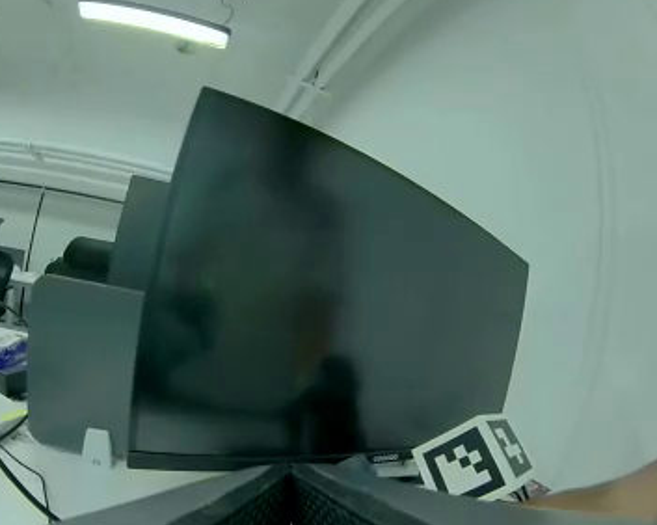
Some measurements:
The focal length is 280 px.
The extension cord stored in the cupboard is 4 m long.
> If I'm looking through this camera, how far away is pixel (367, 296)? A rough figure will do.
31 centimetres
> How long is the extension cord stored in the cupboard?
The extension cord stored in the cupboard is 4 m long.
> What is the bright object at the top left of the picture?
It is a ceiling light that is switched on.
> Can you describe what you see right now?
I see a large dark monitor on a white desk, with a black-and-white patterned cube near its lower right corner, a grey divider panel to the left, and a lit ceiling light above.
> Does the monitor @ (304, 321) fall at a range of less than 20 centimetres from the camera?
No
